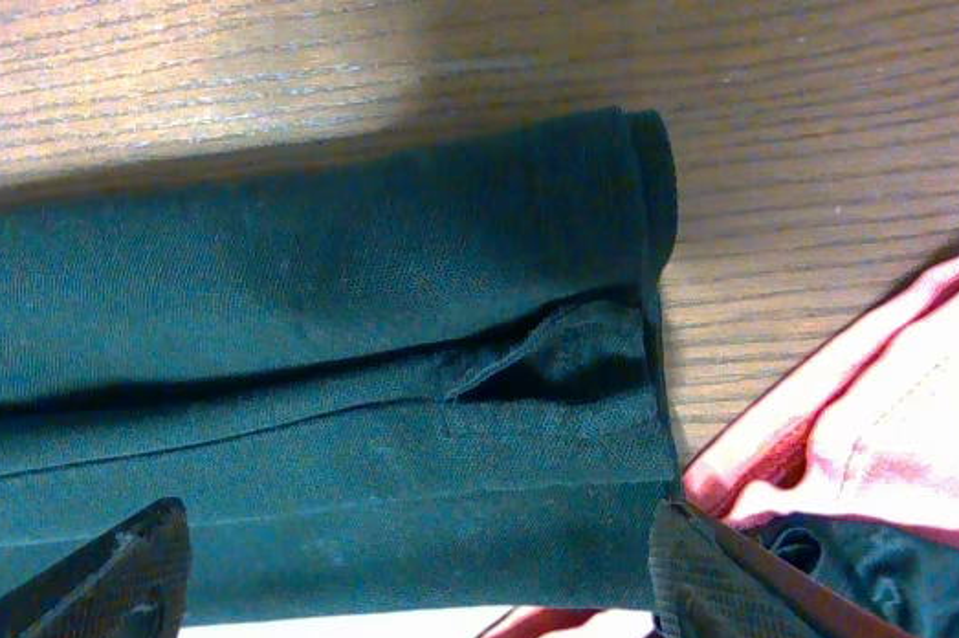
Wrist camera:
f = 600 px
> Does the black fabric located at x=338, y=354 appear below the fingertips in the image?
No.
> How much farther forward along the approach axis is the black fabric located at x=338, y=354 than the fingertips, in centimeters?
Looks like 6.4 centimeters.
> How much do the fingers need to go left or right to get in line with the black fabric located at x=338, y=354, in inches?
0.8 inches to the left or so.
